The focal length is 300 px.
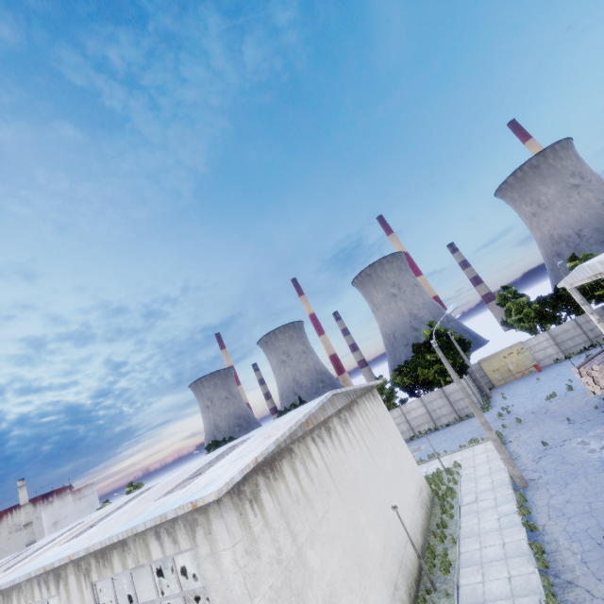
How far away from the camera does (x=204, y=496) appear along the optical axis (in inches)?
304

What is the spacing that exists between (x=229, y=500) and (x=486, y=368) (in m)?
42.1

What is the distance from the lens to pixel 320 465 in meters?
12.3

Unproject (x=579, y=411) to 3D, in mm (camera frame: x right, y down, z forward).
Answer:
(20060, 7867, 21797)

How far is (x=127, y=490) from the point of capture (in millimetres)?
63062

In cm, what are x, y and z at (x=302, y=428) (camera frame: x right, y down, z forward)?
(2, 534, 1271)

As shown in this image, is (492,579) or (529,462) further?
(529,462)

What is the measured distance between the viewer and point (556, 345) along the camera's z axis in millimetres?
37312

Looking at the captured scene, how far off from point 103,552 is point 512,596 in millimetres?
14323

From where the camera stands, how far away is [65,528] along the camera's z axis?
938 inches

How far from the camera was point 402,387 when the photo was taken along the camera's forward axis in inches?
1599

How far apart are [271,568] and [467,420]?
31.0 meters

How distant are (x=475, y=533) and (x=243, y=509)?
1311 centimetres

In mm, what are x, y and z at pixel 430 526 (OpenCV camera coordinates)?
(7345, 12780, 17219)

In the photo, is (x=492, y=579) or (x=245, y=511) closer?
(x=245, y=511)

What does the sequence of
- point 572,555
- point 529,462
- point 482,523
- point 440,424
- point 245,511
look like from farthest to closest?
point 440,424 → point 529,462 → point 482,523 → point 572,555 → point 245,511

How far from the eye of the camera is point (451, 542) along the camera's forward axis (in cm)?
1474

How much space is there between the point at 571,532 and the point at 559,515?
1285 millimetres

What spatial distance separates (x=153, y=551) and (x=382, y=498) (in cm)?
1041

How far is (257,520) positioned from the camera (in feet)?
28.5

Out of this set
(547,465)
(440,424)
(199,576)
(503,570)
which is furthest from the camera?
(440,424)

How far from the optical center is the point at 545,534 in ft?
41.5

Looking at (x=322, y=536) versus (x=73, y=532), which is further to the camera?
(x=73, y=532)
